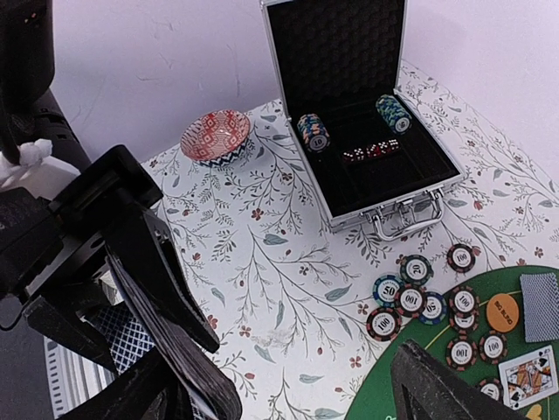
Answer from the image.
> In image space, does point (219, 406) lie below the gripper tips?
yes
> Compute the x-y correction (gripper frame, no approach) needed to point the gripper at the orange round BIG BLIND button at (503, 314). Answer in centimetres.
26.5 centimeters right, 14.2 centimeters down
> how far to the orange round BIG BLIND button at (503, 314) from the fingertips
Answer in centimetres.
about 32.6 centimeters
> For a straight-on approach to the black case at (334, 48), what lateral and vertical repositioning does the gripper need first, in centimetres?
7.9 centimeters right, 13.3 centimeters up
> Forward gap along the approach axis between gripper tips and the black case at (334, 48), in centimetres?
about 38.6 centimeters
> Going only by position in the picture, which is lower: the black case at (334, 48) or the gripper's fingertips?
the gripper's fingertips
